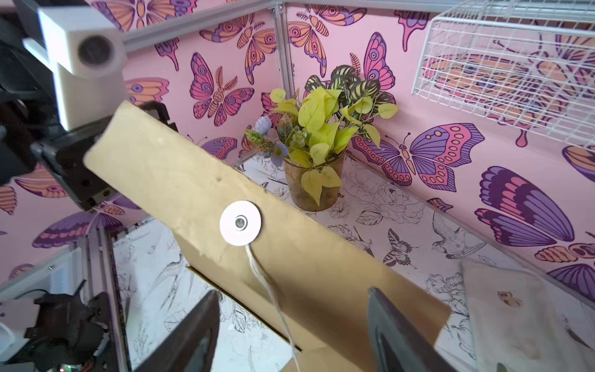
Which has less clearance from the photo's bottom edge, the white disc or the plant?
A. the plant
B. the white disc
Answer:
B.
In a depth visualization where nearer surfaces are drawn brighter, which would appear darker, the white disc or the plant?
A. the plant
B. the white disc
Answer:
A.
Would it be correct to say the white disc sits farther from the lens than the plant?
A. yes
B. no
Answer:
B.
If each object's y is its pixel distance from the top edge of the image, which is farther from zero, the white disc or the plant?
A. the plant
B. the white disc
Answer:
B.
